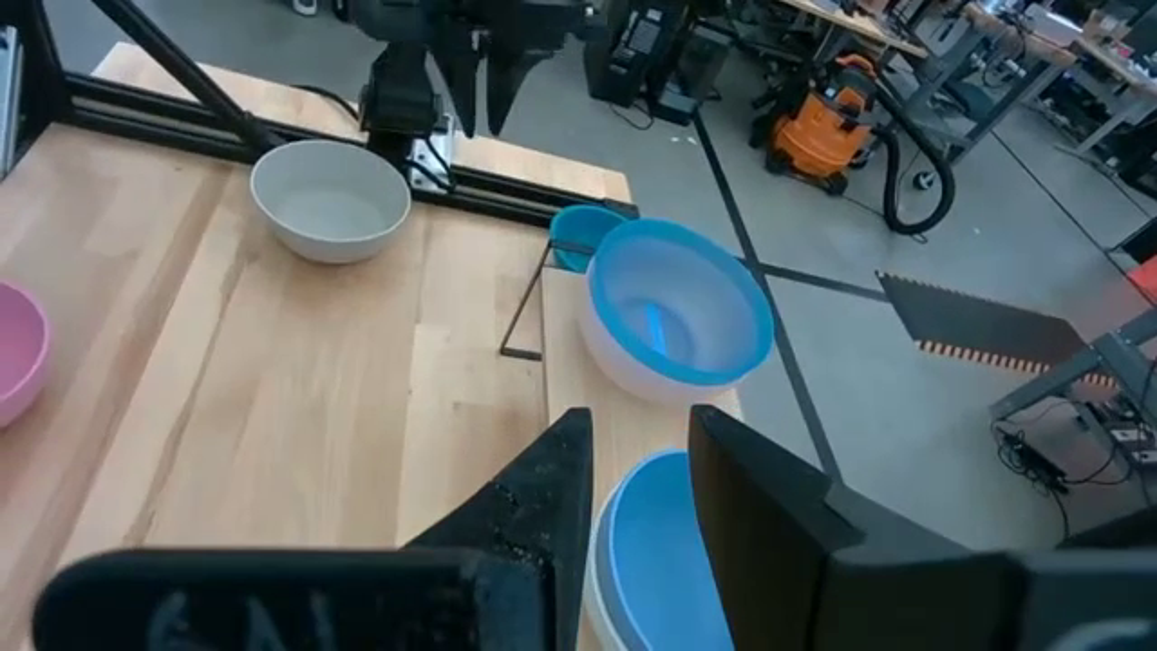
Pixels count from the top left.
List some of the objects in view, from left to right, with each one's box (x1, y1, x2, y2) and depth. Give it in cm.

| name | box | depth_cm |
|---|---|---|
| pink bowl | [0, 282, 51, 429] | 46.3 |
| white bowl | [249, 139, 410, 264] | 72.4 |
| blue bowl | [550, 204, 627, 273] | 81.0 |
| blue bowl | [588, 219, 774, 403] | 58.5 |
| blue bowl | [595, 450, 732, 651] | 39.3 |
| black computer tower | [645, 22, 732, 125] | 316.3 |
| orange vacuum cleaner | [750, 54, 955, 235] | 304.2 |

